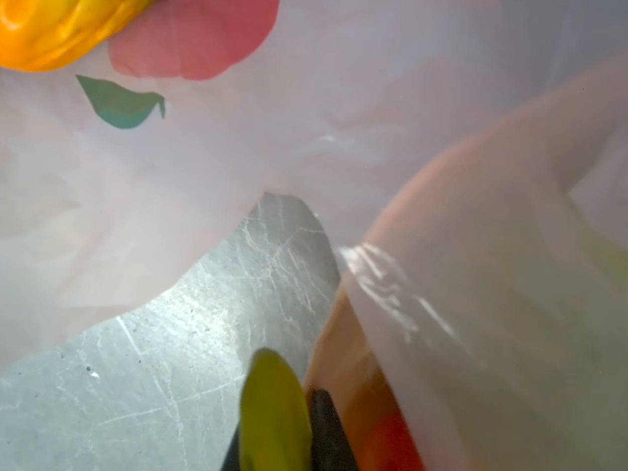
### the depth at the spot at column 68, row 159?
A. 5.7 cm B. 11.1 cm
B. 11.1 cm

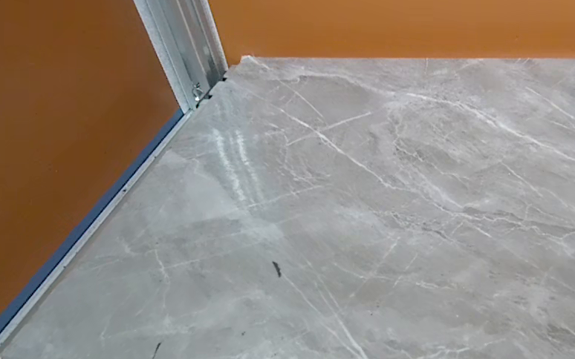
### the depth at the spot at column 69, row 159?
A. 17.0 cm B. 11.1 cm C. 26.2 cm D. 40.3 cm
D. 40.3 cm

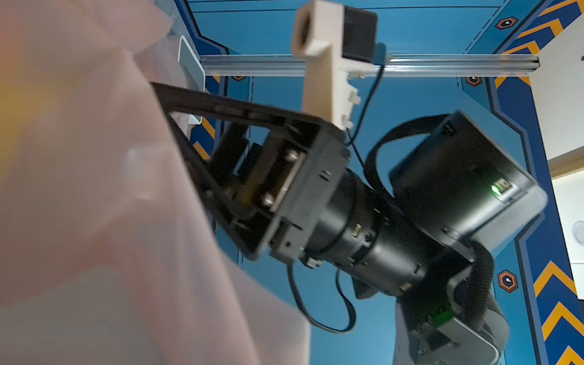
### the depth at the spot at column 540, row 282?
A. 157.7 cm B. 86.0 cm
B. 86.0 cm

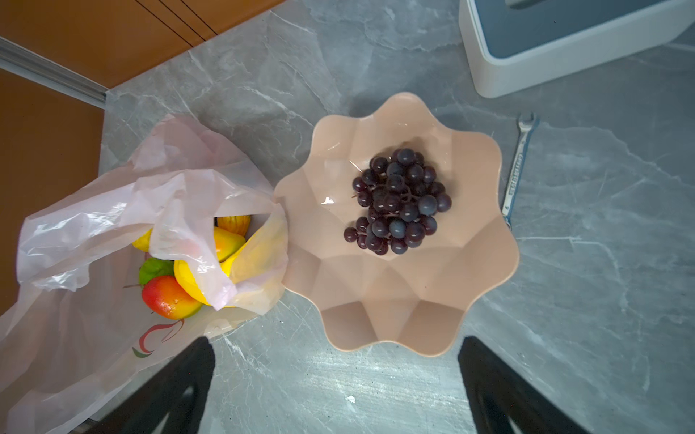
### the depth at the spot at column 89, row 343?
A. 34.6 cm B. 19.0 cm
A. 34.6 cm

